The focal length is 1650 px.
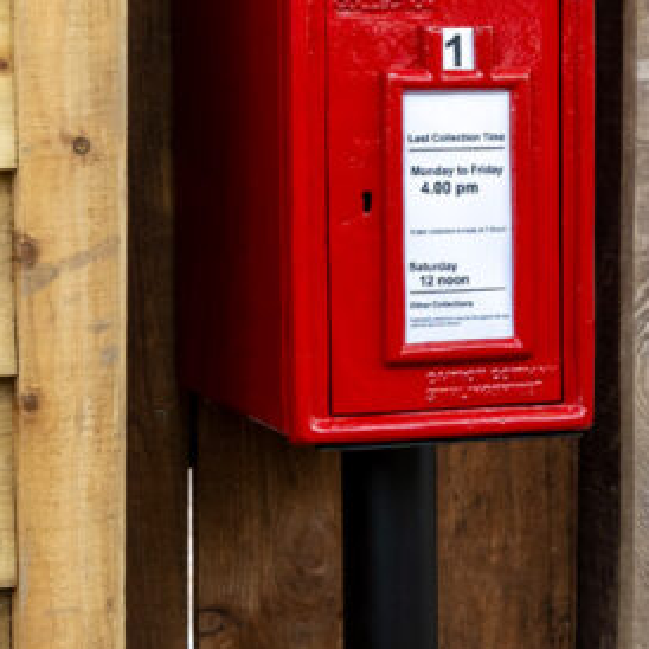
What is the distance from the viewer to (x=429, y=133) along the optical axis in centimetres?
158

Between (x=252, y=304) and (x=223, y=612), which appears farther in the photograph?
(x=223, y=612)

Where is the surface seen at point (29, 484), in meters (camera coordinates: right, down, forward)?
(-0.28, 0.15, 1.60)

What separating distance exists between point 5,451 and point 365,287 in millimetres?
377

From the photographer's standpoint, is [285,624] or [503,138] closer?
[503,138]

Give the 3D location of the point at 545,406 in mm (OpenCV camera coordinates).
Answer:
(220, 81, 1641)

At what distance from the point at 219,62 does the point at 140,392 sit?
1.43 ft

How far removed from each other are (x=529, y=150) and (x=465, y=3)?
158 millimetres

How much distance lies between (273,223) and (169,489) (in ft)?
1.68

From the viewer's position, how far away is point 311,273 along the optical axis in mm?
1565

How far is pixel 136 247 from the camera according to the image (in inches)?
77.1

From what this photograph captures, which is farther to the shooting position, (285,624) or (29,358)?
(285,624)

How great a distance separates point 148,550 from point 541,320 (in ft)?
2.02

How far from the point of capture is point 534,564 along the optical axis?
2153mm

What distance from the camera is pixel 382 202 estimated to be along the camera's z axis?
5.16 ft

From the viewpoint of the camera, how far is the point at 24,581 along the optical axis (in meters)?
1.61

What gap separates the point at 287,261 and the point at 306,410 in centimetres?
14

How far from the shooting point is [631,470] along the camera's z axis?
1968 mm

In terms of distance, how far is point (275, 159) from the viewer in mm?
1577

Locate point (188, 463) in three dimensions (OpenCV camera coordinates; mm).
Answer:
(-162, 164, 2002)

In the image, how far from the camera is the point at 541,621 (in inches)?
85.4
